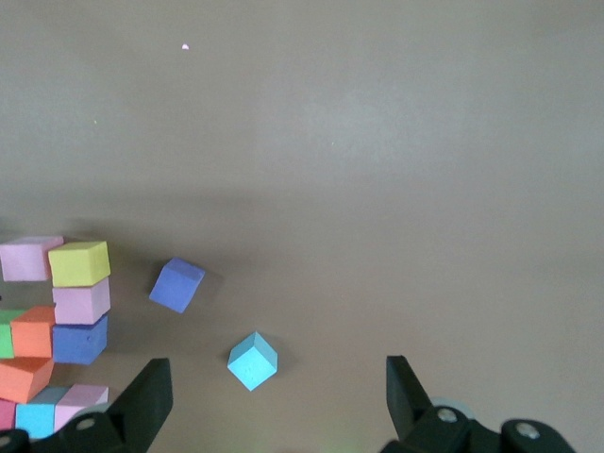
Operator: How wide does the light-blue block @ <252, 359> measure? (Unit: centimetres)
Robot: 7.5
